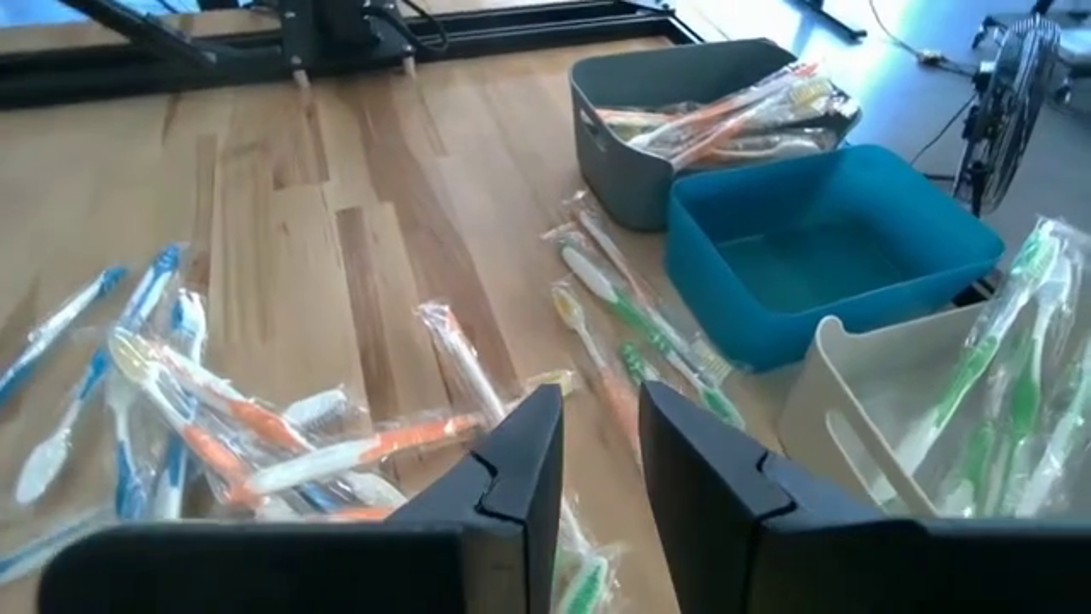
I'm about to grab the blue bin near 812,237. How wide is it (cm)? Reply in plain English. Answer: roughly 19.3 cm
